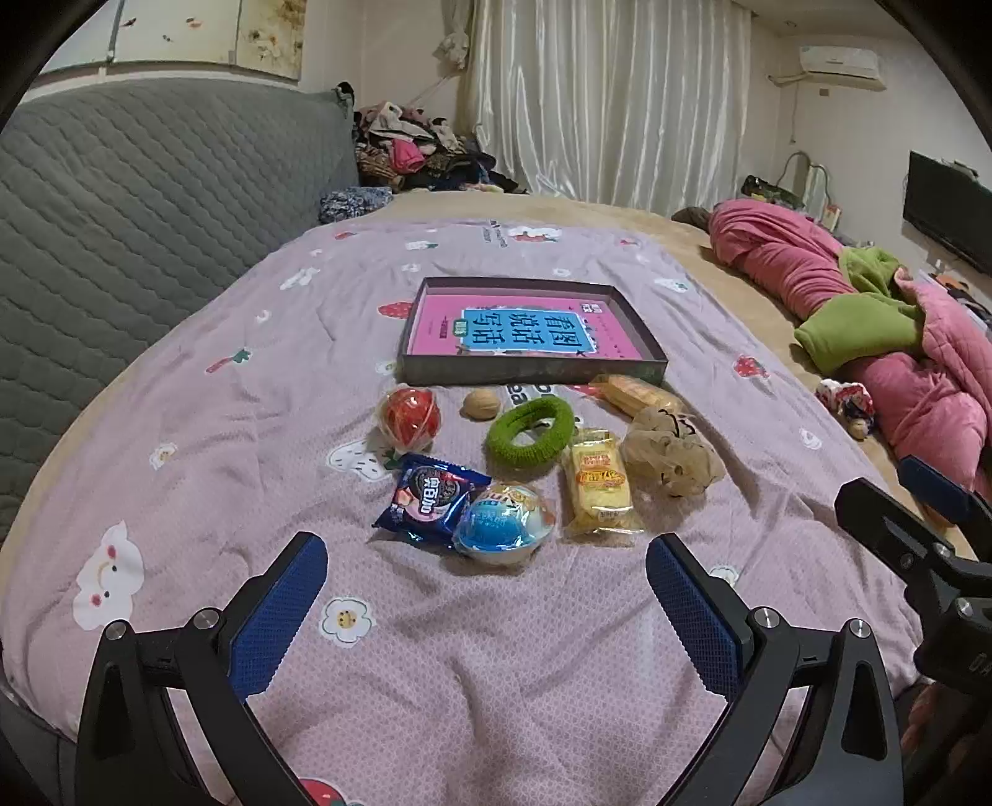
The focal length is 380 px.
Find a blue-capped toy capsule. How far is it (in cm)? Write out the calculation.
Pixel: (503, 524)
Endpoints: (473, 558), (535, 492)
Size in the image = √((535 - 473)² + (558 - 492)²) = 91 px
Real size ≈ 5.6 cm
Depth = focal length · real size / size in the image = 380 · 5.6 / 91 = 23.4 cm
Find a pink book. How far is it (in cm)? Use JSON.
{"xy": [521, 325], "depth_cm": 50.7}
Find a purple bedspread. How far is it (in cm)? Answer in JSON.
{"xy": [248, 434], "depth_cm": 31.7}
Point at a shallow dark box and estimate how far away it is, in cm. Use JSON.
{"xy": [527, 372], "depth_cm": 40.9}
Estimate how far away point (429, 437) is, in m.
0.30
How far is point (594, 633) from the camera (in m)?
0.20
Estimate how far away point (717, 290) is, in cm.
72.1
